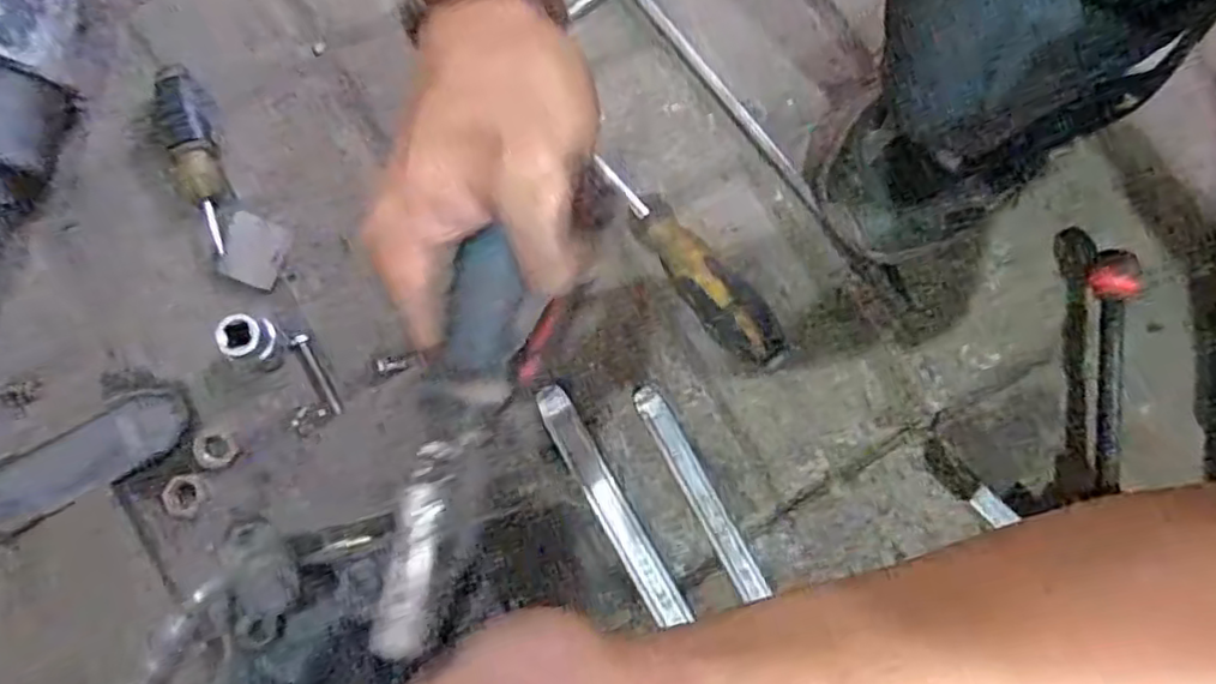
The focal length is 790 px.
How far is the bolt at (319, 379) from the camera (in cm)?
50.5
